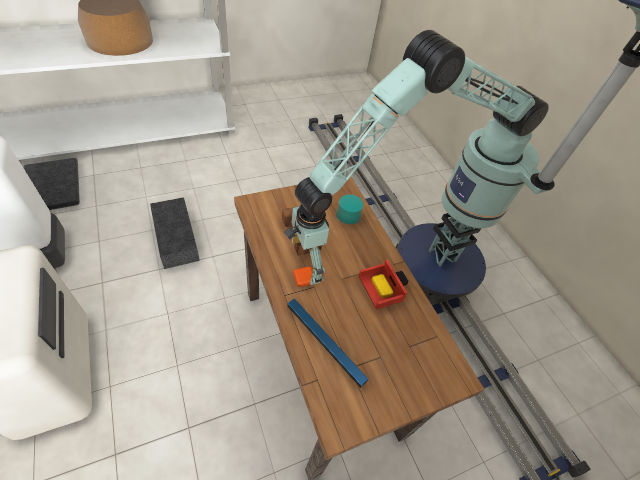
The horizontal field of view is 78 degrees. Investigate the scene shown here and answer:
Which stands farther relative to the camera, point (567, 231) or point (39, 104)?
point (39, 104)

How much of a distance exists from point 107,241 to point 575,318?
2810 millimetres

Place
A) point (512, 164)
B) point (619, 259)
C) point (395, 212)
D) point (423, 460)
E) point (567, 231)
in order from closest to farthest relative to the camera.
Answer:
point (512, 164), point (423, 460), point (619, 259), point (567, 231), point (395, 212)

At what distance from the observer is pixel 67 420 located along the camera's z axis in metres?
1.656

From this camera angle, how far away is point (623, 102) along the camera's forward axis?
6.147 ft

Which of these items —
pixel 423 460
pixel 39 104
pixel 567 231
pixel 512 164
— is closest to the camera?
pixel 512 164

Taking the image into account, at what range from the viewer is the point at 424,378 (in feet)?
4.111

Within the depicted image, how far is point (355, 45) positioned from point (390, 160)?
1.337 meters

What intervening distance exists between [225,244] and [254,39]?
1.905 meters

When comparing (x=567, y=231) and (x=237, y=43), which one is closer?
(x=567, y=231)

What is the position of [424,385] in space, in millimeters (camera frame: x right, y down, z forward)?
(327, 455, 1239)

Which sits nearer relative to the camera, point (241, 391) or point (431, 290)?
point (241, 391)

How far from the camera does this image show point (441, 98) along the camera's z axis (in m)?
3.047

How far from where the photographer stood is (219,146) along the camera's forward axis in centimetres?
299.3

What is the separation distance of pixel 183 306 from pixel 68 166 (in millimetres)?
1364

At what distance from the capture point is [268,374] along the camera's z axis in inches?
76.78

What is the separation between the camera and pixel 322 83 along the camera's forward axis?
3.720 meters

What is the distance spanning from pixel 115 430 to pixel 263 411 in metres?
0.640

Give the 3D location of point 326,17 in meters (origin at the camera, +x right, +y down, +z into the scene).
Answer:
(0.055, -1.898, 3.380)

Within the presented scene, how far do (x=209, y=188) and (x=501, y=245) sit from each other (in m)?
2.011

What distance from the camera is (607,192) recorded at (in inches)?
80.25

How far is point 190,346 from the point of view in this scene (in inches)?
78.63

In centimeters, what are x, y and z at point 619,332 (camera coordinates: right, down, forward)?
(162.4, 50.2, 214.9)
